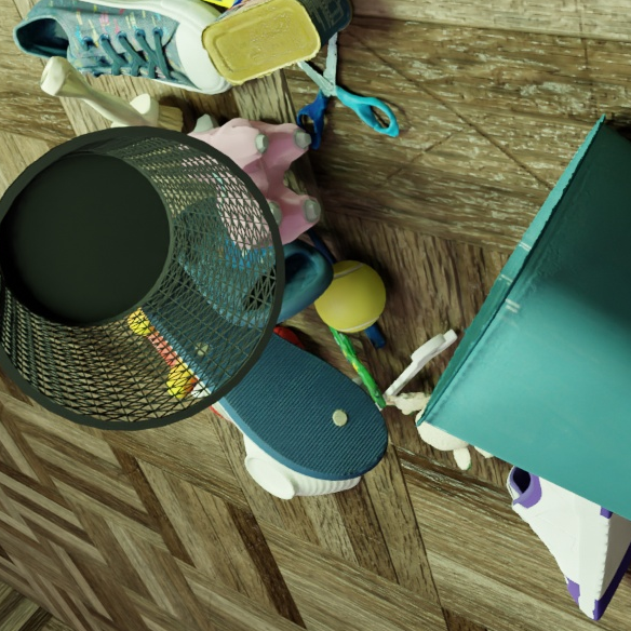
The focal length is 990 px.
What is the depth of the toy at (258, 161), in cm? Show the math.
Opposite edges: (204, 115), (304, 232)
True span across the view ~ 13.3 cm
Span in the image = sqrt((304 - 204)**2 + (232 - 115)**2) = 154 px
Distance = focal length * true span / span in the image = 990 * 13.3 / 154 = 85.5 cm
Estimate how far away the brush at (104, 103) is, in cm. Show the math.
Opposite edges: (42, 71), (181, 130)
True span across the view ~ 12.4 cm
Span in the image = sqrt((181 - 42)**2 + (130 - 71)**2) = 151 px
Distance = focal length * true span / span in the image = 990 * 12.4 / 151 = 81.3 cm
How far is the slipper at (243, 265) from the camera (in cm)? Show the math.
Opposite edges: (174, 219), (312, 304)
True span across the view ~ 14.8 cm
Span in the image = sqrt((312 - 174)**2 + (304 - 219)**2) = 162 px
Distance = focal length * true span / span in the image = 990 * 14.8 / 162 = 90.4 cm
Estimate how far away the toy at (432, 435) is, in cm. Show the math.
Opposite edges: (387, 391), (468, 469)
True span across the view ~ 10.9 cm
Span in the image = sqrt((468 - 387)**2 + (469 - 391)**2) = 112 px
Distance = focal length * true span / span in the image = 990 * 10.9 / 112 = 96.3 cm
